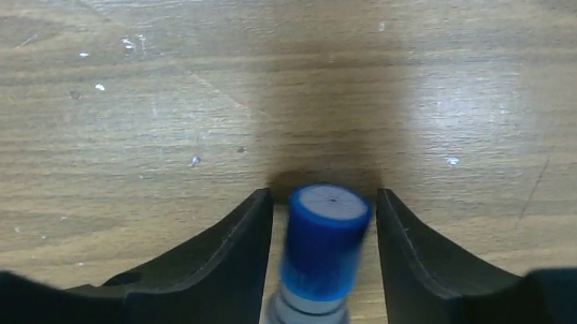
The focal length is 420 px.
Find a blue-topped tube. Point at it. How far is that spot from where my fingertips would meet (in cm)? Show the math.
Where the fingertips would meet: at (322, 199), depth ≈ 14.9 cm
Blue-topped tube: at (307, 315), depth ≈ 14.1 cm
Forward = object depth - fingertip depth = 14.1 - 14.9 = -0.8 cm
Right of the fingertips ≈ -0.5 cm
Down from the fingertips ≈ 3.8 cm
Straight-line distance = sqrt(forward^2 + right^2 + down^2) = sqrt((-0.8)^2 + (-0.5)^2 + 3.8^2) = 3.9 cm
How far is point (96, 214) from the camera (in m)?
0.159
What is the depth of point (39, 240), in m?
0.164
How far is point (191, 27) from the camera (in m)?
0.130
